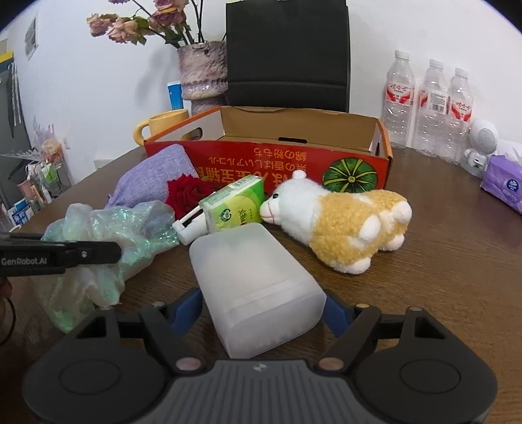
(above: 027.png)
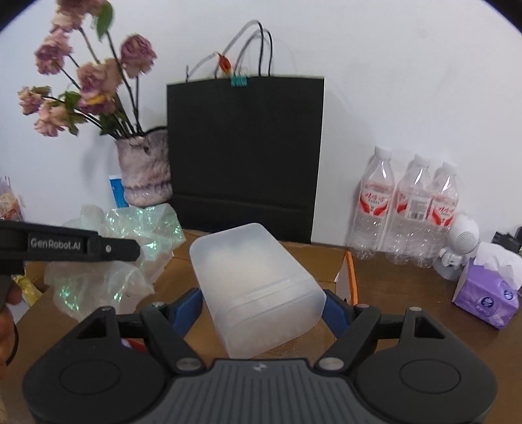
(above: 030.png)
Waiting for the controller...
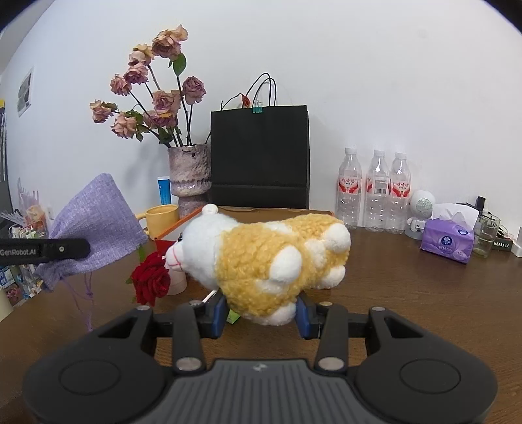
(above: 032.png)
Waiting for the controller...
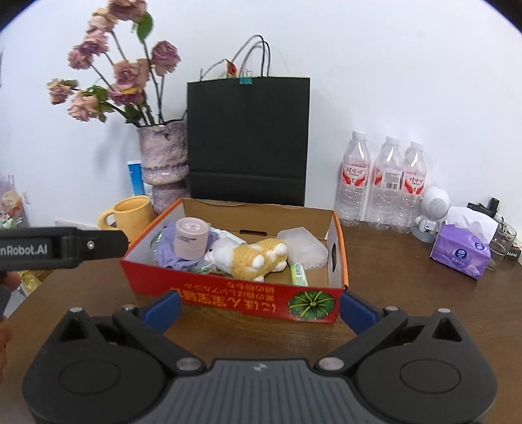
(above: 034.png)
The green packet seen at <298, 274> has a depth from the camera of 34.3 centimetres.
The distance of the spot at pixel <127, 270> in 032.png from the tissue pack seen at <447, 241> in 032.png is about 72.7 centimetres.
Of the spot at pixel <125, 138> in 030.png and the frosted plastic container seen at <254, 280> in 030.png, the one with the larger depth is the spot at pixel <125, 138> in 030.png.
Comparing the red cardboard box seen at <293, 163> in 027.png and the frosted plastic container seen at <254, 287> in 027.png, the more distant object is the red cardboard box.
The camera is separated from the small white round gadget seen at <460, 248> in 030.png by 37.2 centimetres.
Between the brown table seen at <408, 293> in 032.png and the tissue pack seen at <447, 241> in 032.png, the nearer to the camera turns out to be the brown table.
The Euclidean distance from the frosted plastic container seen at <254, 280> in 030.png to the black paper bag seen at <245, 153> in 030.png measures 27.1 centimetres.
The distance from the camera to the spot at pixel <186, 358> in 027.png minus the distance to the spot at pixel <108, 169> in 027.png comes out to -39.4 centimetres.
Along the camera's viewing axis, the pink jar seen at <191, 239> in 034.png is 36.7 centimetres out.
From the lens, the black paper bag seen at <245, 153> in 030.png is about 35.1 centimetres away.
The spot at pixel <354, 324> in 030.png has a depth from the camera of 7.8 centimetres.
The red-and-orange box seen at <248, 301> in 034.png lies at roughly 31.4 centimetres from the camera.
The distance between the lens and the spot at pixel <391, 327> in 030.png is 8.0 centimetres.
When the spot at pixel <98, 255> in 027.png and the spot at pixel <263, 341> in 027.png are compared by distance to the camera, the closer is the spot at pixel <263, 341> in 027.png.
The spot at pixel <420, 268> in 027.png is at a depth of 19.2 centimetres.
